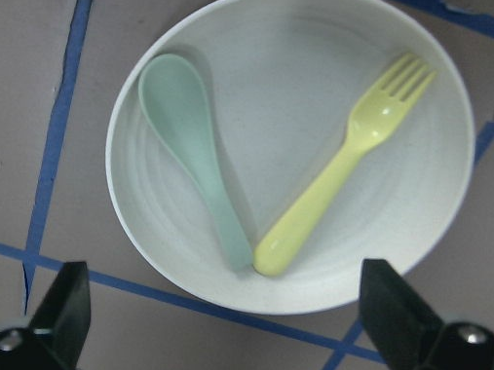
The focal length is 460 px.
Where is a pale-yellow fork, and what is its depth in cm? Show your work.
Location: (345, 172)
Endpoints: (256, 269), (420, 60)
Size in the image = √((420 − 256)² + (269 − 60)²) = 266 px
Physical size ≈ 15.7 cm
Depth = focal length × physical size / size in the image = 460 × 15.7 / 266 = 27.2 cm
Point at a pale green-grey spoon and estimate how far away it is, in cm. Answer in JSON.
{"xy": [195, 154], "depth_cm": 26.3}
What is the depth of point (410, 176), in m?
0.275
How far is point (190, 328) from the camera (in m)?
0.343
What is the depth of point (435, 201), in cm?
26.3
